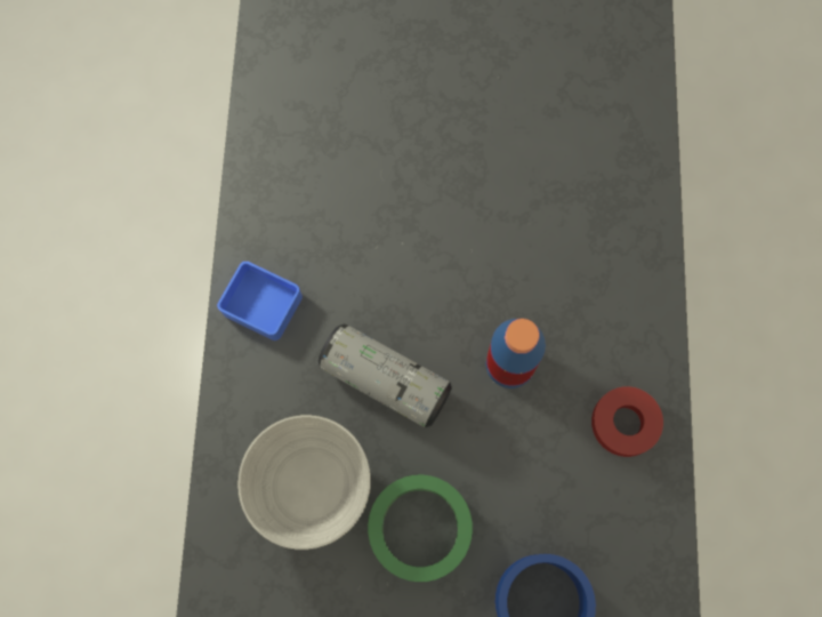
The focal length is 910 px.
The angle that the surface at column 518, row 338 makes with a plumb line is 90 deg.
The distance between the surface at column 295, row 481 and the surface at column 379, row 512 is 9.7 cm.
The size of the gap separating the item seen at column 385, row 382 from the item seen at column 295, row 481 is 4.8 cm.
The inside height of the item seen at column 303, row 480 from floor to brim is 6.1 cm.
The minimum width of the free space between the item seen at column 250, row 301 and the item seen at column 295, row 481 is 10.1 cm.
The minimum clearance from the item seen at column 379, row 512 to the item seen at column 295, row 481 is 1.2 cm.
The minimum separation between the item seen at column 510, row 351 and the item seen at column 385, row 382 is 4.3 cm.
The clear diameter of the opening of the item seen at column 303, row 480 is 12.4 cm.
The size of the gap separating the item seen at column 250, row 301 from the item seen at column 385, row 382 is 5.6 cm.
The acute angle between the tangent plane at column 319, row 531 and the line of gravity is 36 deg.
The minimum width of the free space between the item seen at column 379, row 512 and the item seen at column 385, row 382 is 4.8 cm.
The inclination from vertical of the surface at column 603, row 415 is 90 deg.
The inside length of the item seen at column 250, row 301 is 6.7 cm.
